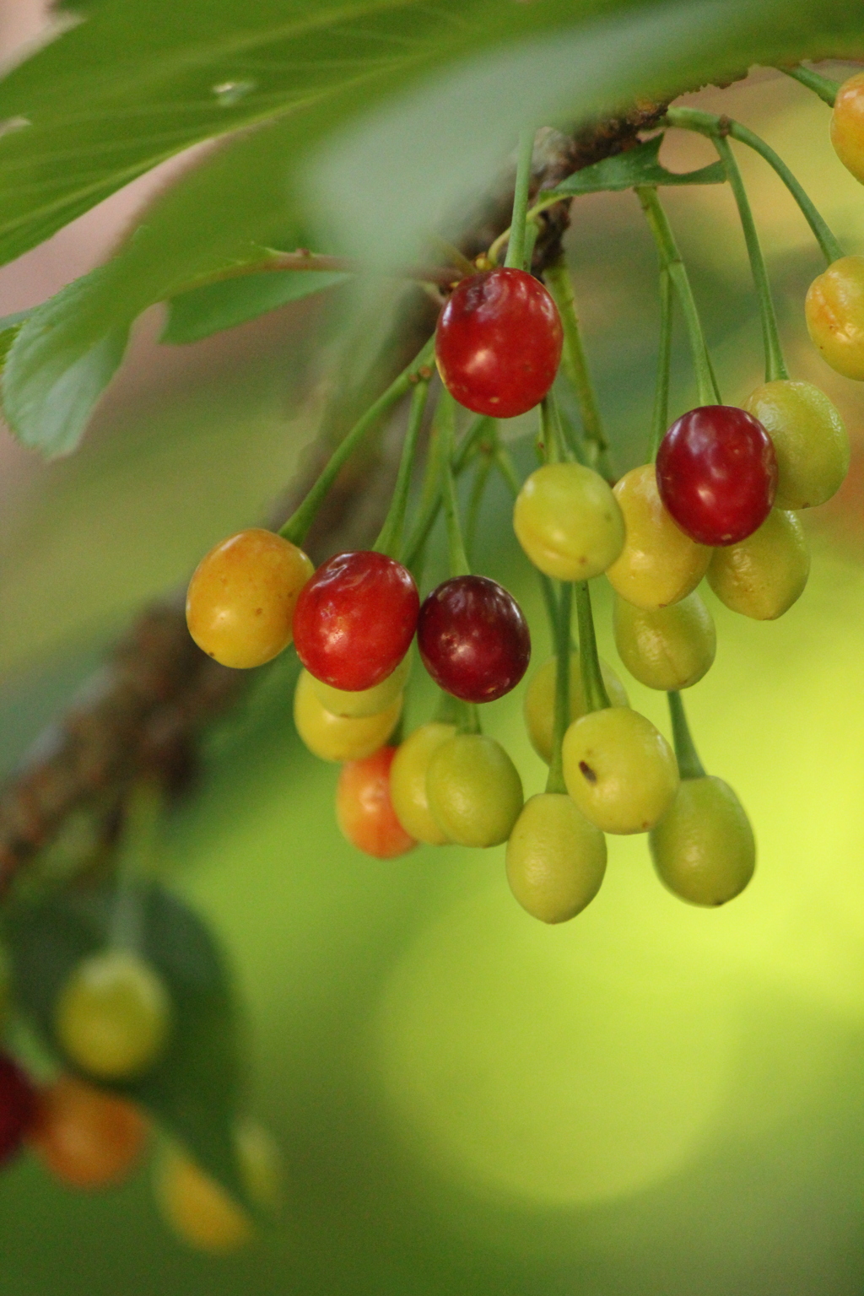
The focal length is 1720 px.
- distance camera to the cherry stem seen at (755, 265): 18.3 centimetres
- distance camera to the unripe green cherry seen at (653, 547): 17.2 centimetres
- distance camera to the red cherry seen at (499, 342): 15.9 centimetres
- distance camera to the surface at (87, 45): 13.1 centimetres
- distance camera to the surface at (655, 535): 17.2 centimetres
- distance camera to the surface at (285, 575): 18.6 centimetres
